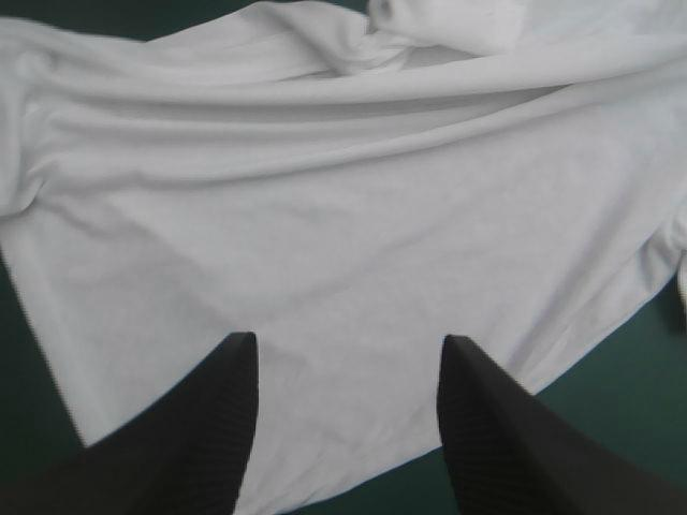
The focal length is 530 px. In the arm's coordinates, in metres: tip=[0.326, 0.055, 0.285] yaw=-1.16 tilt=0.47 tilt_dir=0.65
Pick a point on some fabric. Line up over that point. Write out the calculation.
Fabric: at (351, 190)
Spot straight below the gripper: (383, 317)
Gap right in the picture ≈ -0.020 m
Gap up in the picture ≈ 0.079 m
Picture right, in the arm's axes = (cos(yaw), sin(yaw)) = (cos(-1.16), sin(-1.16)) = (0.399, -0.917)
Picture up, in the arm's axes = (-sin(yaw), cos(yaw)) = (0.917, 0.399)
Move = gap right × picture right + gap up × picture up = -0.020 × (0.399, -0.917) + 0.079 × (0.917, 0.399) = (0.064, 0.050) m
Target = tip + move = (0.326, 0.055) + (0.064, 0.050) = (0.390, 0.105) m
Length of the move = √(0.064² + 0.050²) = 0.081 m
Lined up to begin with (within 0.02 m)? 0.081 ≥ 0.02, so no
